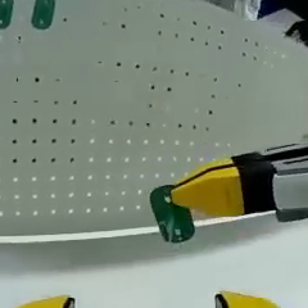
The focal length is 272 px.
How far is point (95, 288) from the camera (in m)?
0.307
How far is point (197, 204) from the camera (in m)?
0.167
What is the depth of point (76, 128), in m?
0.341
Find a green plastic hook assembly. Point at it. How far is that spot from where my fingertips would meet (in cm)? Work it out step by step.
Where the fingertips would meet: at (135, 275), depth ≈ 12.4 cm
Green plastic hook assembly: at (172, 216), depth ≈ 18.0 cm
Forward = object depth − fingertip depth = 18.0 − 12.4 = 5.6 cm
Right of the fingertips ≈ 2.4 cm
Down from the fingertips ≈ -2.0 cm
Straight-line distance = √(forward² + right² + down²) = √(5.6² + 2.4² + (-2.0)²) = 6.4 cm
